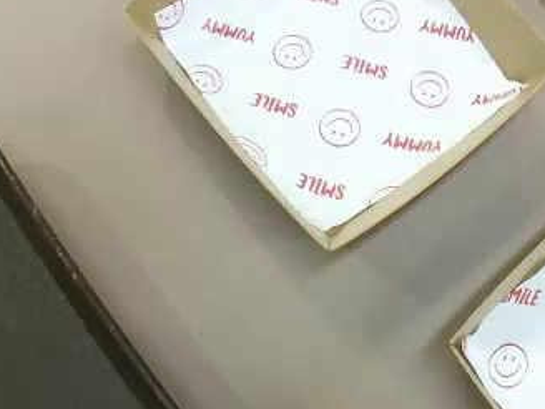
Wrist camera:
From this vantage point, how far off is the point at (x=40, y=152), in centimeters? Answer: 27.2 cm
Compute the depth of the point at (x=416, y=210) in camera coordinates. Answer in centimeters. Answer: 25.0 cm
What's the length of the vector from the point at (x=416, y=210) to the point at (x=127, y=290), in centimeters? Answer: 12.8 cm
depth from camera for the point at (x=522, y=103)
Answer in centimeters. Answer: 23.7 cm
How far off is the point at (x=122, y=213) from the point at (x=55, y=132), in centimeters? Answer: 5.5 cm
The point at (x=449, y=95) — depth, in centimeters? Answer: 26.0 cm
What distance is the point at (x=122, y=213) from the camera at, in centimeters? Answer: 26.0 cm
